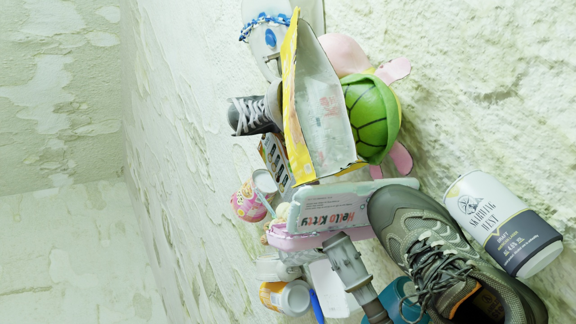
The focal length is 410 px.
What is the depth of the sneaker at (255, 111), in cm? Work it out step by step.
Edge pixels: (275, 80), (274, 133)
True span parallel to the image plane ≈ 9.6 cm
Span in the image = √((275 - 274)² + (133 - 80)²) = 53 px
Depth = focal length × true span / span in the image = 410 × 9.6 / 53 = 74.3 cm
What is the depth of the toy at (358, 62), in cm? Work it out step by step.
Edge pixels: (349, 36), (403, 175)
True span parallel to the image plane ≈ 21.8 cm
Span in the image = √((403 - 349)² + (175 - 36)²) = 149 px
Depth = focal length × true span / span in the image = 410 × 21.8 / 149 = 60.0 cm
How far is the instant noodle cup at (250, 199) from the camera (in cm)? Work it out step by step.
Edge pixels: (273, 179), (238, 217)
True span parallel to the image plane ≈ 12.2 cm
Span in the image = √((273 - 238)² + (217 - 179)²) = 52 px
Depth = focal length × true span / span in the image = 410 × 12.2 / 52 = 96.2 cm
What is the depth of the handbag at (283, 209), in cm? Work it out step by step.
Edge pixels: (262, 199), (306, 263)
True span parallel to the image plane ≈ 14.9 cm
Span in the image = √((306 - 262)² + (263 - 199)²) = 78 px
Depth = focal length × true span / span in the image = 410 × 14.9 / 78 = 78.3 cm
